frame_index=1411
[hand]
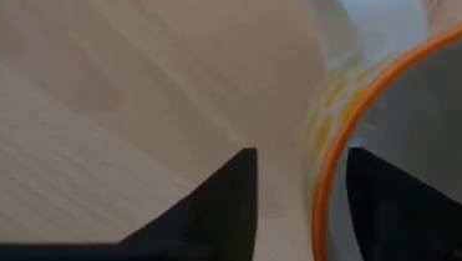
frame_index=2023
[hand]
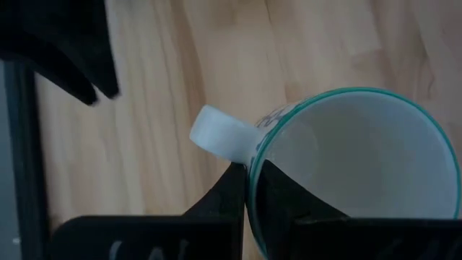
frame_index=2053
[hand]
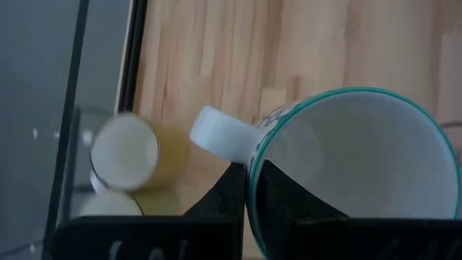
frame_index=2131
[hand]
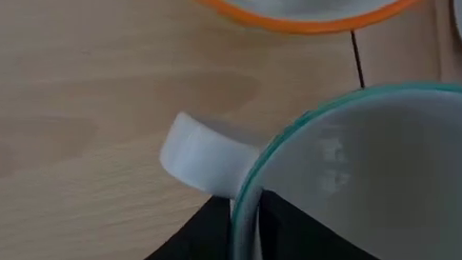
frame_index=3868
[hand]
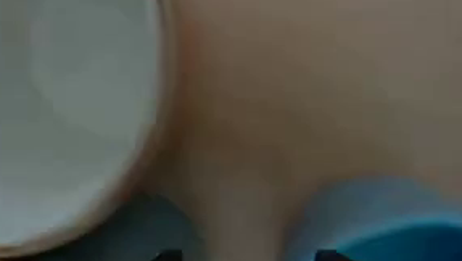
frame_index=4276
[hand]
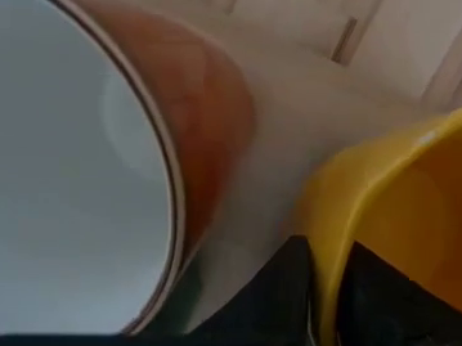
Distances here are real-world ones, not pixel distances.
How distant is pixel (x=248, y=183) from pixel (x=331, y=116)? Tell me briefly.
Around 5.1cm.
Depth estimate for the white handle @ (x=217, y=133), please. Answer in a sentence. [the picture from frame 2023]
I'd say 11.2cm.
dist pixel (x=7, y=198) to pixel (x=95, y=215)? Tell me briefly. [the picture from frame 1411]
Best guess: 4.0cm.
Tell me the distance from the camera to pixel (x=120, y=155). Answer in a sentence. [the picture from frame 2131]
The camera is 18.0cm from pixel (x=120, y=155).
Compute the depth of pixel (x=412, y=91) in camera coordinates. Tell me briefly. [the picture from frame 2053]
Approximately 37.1cm.
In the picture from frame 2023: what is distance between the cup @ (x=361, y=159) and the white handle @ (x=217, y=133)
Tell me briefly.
About 9.4cm apart.
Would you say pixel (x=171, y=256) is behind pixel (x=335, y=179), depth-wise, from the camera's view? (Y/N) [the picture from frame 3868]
N
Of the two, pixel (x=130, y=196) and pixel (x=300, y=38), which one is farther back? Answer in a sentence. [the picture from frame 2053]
Pixel (x=300, y=38) is farther.
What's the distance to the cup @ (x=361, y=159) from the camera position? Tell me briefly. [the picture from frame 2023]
14.3cm.
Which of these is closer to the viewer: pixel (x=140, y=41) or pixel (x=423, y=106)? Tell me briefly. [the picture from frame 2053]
Pixel (x=423, y=106), it seems.
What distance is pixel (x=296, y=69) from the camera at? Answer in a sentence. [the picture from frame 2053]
The depth is 40.9cm.
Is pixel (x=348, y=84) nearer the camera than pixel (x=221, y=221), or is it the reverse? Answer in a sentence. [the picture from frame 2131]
It's pixel (x=221, y=221).
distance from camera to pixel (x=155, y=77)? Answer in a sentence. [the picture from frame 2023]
It's roughly 35.4cm from the lens.
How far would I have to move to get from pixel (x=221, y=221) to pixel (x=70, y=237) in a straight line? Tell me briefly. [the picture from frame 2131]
Looks like 14.2cm.
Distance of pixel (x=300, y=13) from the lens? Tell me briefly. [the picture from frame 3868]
Roughly 21.5cm.
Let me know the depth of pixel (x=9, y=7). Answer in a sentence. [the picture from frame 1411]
It's 18.0cm away.
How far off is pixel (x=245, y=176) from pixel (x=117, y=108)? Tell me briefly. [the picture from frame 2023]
32.9cm or so.
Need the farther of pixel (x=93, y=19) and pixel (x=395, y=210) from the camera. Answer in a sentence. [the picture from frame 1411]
My answer is pixel (x=93, y=19).
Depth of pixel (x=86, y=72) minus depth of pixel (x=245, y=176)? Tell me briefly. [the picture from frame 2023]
9.4cm farther.
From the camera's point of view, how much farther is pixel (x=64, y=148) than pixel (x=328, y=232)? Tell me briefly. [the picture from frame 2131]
By about 10.3cm.
